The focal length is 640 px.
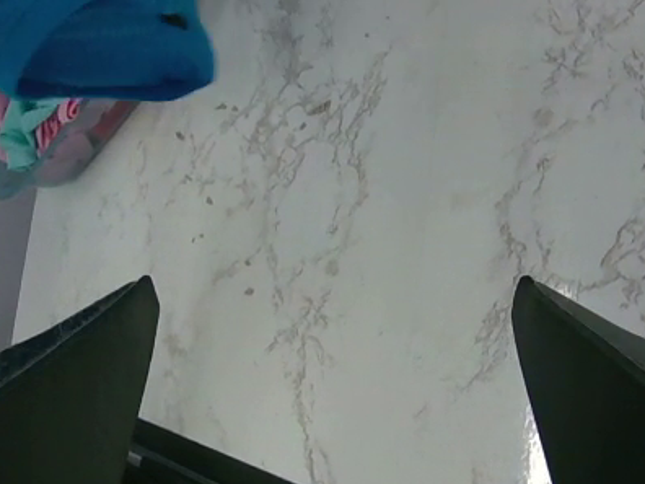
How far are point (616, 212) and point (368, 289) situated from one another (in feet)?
0.601

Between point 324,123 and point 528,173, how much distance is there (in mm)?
185

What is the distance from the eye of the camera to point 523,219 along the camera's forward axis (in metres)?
0.406

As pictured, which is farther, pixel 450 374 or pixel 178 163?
pixel 178 163

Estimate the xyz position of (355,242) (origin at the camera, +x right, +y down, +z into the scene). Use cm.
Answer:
(2.6, 0.0, 49.0)

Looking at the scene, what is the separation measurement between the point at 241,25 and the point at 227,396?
0.346 metres

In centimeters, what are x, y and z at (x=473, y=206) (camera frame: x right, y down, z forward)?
(10.2, -2.5, 42.9)

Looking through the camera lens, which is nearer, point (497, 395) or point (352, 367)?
point (497, 395)

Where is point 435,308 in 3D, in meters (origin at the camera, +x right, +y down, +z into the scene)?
(0.078, 0.046, 0.440)

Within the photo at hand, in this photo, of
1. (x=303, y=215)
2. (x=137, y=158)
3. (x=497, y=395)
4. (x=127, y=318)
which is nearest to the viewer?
(x=127, y=318)

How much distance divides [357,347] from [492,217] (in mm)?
141

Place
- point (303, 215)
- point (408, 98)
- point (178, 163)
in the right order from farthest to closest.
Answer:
1. point (178, 163)
2. point (303, 215)
3. point (408, 98)

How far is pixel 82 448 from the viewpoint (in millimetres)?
110

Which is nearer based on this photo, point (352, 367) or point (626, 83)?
point (626, 83)

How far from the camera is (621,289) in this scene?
0.363 metres

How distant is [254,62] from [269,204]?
0.460ft

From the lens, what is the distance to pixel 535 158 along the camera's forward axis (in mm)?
405

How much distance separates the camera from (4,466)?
3.38 inches

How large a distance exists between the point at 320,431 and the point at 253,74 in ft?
1.054

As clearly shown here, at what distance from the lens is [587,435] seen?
108 mm

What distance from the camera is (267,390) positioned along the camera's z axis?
0.532m

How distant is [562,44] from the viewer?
0.400 metres

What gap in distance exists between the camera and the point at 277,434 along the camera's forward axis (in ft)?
1.706
